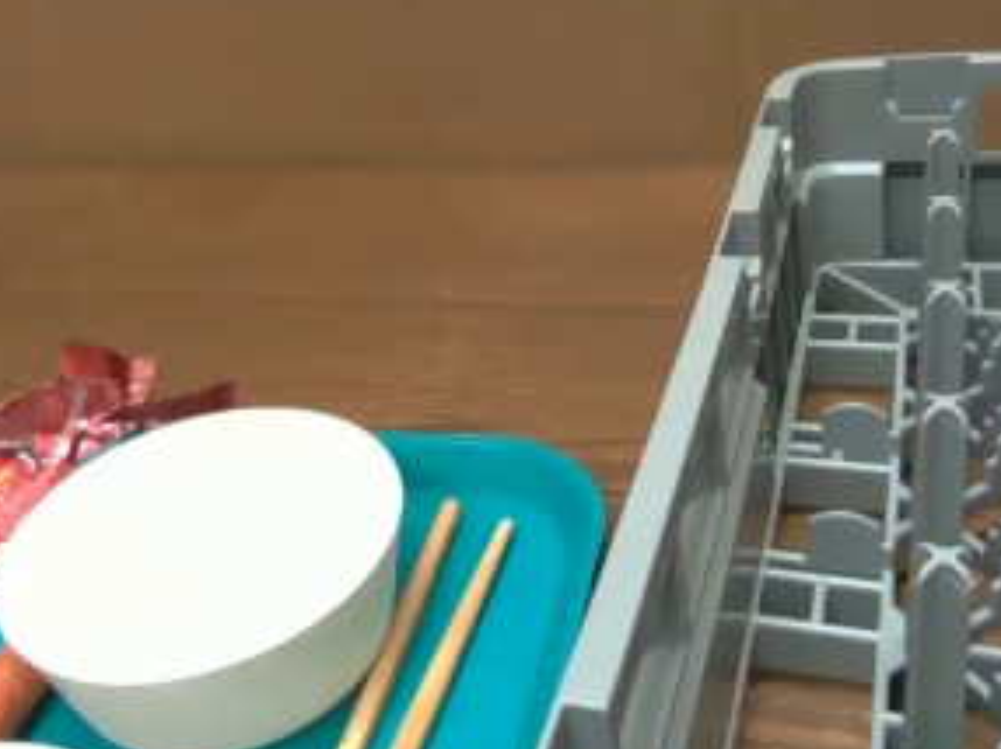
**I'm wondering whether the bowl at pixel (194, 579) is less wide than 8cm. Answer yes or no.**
no

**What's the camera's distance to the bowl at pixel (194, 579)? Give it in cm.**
about 32.9cm

